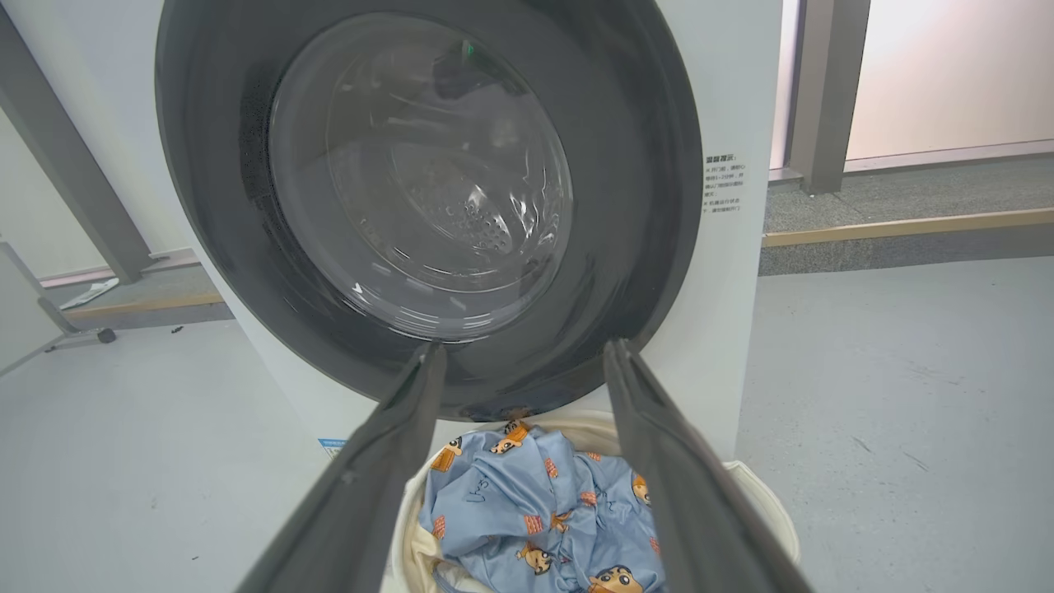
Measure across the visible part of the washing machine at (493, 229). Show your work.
Physical size ~ 54.6 cm
Opposite edges: (193, 229), (762, 229)
Size in the image = 762 - 193 = 569 px
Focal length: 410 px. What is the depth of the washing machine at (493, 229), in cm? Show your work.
Depth = focal length * physical size / size in the image = 410 * 54.6 / 569 = 39.3 cm
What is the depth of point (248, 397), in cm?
107.4
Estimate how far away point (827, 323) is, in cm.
86.7
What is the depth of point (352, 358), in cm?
48.2
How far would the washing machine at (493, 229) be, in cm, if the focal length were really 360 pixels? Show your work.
Depth = focal length * physical size / size in the image = 360 * 54.6 / 569 = 34.5 cm
